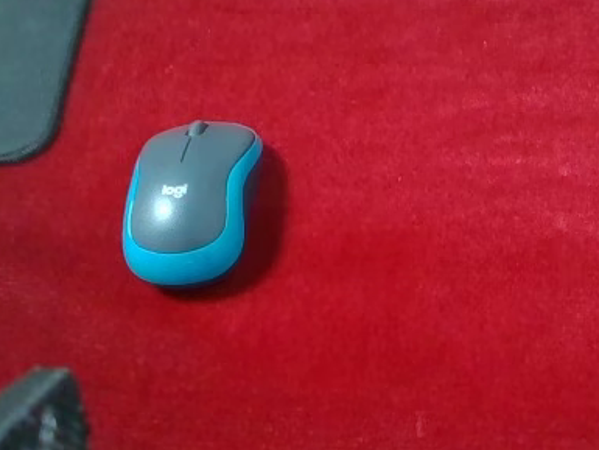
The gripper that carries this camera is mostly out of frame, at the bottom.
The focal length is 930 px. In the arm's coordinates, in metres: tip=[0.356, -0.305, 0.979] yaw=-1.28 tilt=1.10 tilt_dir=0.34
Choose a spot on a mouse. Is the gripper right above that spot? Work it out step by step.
Mouse: pixel (192, 173)
Where the gripper would land: below the picture
Gap right in the picture ≈ -0.124 m
Gap up in the picture ≈ 0.229 m
Picture right, in the arm's axes = (cos(yaw), sin(yaw)) = (cos(-1.28), sin(-1.28)) = (0.287, -0.958)
Picture up, in the arm's axes = (-sin(yaw), cos(yaw)) = (0.958, 0.287)
Move = gap right × picture right + gap up × picture up = -0.124 × (0.287, -0.958) + 0.229 × (0.958, 0.287) = (0.184, 0.185) m
New position = tip + move = (0.356, -0.305) + (0.184, 0.185) = (0.540, -0.120) m
Length of the move = √(0.184² + 0.185²) = 0.261 m
Lined up (within 0.02 m)? 0.261 ≥ 0.02, so no
